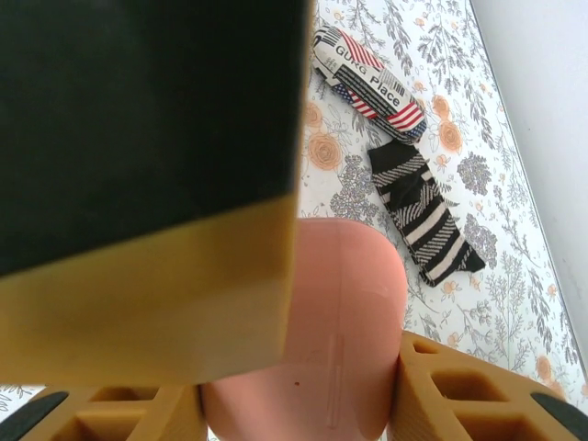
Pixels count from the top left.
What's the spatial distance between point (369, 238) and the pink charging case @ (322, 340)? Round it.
2cm
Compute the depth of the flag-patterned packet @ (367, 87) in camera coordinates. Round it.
38cm
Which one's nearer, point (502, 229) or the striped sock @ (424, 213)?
the striped sock @ (424, 213)
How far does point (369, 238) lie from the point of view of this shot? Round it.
7cm
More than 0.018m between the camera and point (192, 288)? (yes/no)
yes
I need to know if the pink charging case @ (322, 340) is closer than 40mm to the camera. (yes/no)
no
